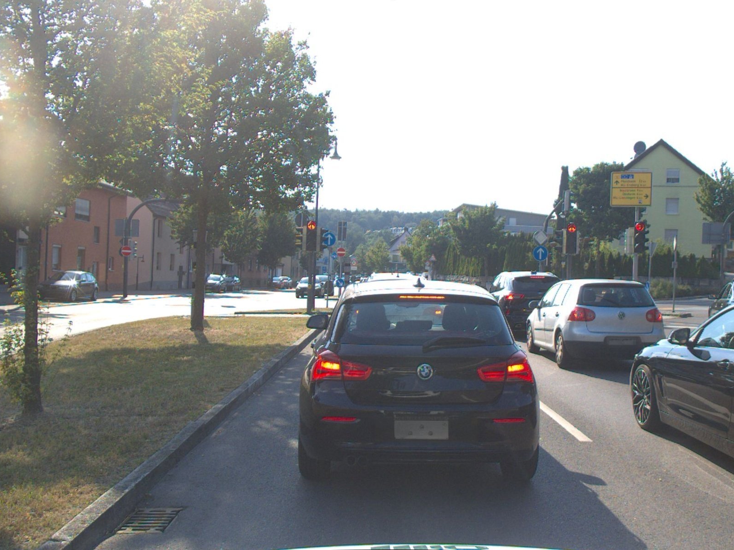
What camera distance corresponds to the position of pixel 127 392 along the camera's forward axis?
28.0 ft

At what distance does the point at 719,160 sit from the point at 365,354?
2415 inches

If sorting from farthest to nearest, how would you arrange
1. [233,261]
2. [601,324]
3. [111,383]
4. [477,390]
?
1. [233,261]
2. [601,324]
3. [111,383]
4. [477,390]

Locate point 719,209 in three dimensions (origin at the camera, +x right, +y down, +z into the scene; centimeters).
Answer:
(2764, -488, 5730)

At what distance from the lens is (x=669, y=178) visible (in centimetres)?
6847

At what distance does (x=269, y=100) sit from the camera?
17.2 m

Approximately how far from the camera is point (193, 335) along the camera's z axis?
16.6 meters

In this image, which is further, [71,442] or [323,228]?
[323,228]

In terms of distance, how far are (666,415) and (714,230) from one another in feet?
169

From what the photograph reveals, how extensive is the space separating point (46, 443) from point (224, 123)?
1123cm

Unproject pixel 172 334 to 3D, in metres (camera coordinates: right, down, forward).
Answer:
(-4.32, 1.26, 16.59)

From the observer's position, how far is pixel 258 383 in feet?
31.5

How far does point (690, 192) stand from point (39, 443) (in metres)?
70.2

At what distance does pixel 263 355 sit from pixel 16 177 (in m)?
6.09

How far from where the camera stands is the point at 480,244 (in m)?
61.8

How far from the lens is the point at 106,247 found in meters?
52.7

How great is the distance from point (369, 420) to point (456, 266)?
2796 inches

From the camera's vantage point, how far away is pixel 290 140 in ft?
55.6

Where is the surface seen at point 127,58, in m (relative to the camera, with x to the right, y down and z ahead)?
(-2.09, -1.80, 6.52)

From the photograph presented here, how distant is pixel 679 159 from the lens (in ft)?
223

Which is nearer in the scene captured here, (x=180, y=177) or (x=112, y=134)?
(x=112, y=134)

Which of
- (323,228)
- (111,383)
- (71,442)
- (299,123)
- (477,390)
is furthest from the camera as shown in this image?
(323,228)

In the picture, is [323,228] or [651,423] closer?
[651,423]
